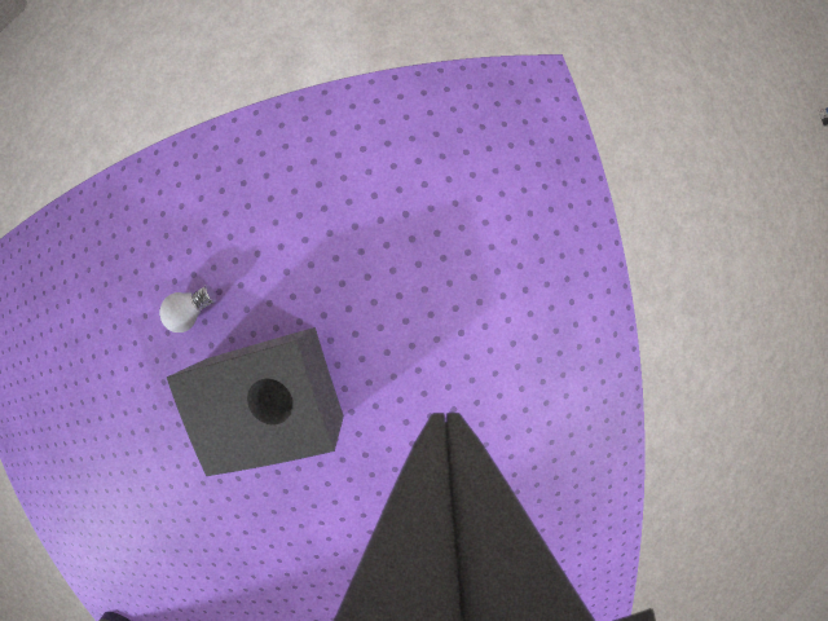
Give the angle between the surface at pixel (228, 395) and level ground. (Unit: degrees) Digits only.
0

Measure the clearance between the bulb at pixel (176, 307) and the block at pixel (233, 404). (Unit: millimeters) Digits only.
24

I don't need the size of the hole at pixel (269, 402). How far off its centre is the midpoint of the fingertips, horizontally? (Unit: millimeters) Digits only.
88

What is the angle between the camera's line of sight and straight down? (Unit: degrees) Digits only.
7

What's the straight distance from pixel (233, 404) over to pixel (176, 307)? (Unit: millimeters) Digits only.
84

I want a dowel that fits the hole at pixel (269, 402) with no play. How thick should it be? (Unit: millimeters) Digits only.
28

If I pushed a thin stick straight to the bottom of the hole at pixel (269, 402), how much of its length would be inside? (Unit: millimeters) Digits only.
23

